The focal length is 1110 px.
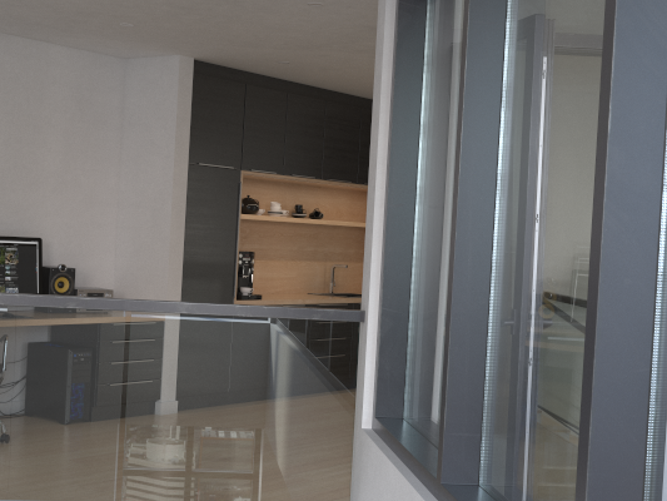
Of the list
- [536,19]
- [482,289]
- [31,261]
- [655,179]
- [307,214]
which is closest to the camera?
[655,179]

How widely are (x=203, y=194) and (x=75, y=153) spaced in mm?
1009

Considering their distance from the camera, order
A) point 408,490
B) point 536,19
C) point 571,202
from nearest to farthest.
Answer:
point 571,202 < point 536,19 < point 408,490

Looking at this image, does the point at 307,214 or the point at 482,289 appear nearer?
the point at 482,289

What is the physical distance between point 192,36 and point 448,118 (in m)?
3.66

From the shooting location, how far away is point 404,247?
472cm

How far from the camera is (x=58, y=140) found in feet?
26.8

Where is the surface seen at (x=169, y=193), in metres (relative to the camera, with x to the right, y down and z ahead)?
(-1.23, -0.43, 8.31)

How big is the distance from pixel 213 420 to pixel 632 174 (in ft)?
9.51

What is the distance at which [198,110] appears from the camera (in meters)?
8.47

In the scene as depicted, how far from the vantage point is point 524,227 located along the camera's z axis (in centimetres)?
320

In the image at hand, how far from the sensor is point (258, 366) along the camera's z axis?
481 cm

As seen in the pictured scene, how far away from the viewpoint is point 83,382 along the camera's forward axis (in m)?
4.72

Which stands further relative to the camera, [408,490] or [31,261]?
[31,261]

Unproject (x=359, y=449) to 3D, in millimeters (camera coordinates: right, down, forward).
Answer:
(113, 858, 4798)

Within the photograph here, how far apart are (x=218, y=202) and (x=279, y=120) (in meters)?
0.99

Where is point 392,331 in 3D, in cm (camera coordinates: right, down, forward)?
(25, 34, 472)

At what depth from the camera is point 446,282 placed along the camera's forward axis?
4118 millimetres

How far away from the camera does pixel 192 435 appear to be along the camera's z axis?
4.78 meters

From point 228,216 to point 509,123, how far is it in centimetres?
557

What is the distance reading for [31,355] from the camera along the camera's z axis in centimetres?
469

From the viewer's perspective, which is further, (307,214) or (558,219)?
(307,214)

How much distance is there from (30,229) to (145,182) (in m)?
0.96
